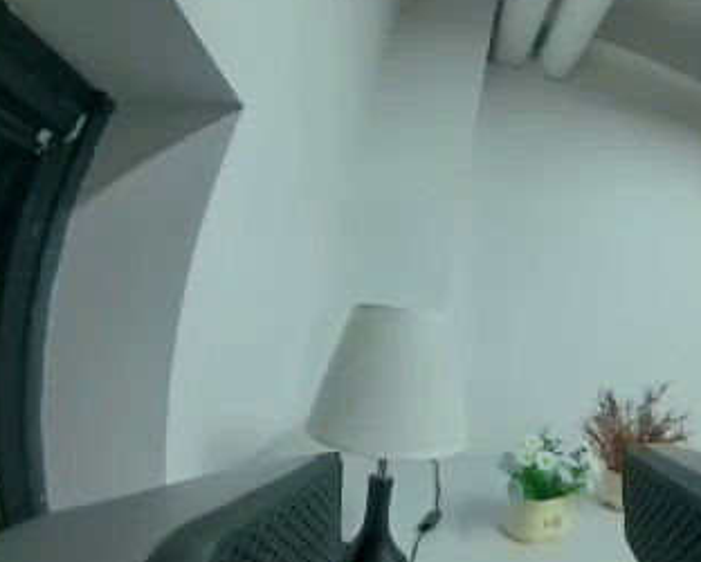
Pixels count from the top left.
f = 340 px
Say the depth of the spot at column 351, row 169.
Approximately 107.1 cm.
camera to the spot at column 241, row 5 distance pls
Depth: 39.8 cm.
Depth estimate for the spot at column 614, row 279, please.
Depth: 102.4 cm.
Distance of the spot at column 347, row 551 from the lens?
The spot at column 347, row 551 sits about 40.6 cm away.
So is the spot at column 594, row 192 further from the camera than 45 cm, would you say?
yes
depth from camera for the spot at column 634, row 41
101.3 cm from the camera.
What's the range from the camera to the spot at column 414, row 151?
I'd say 104.6 cm.
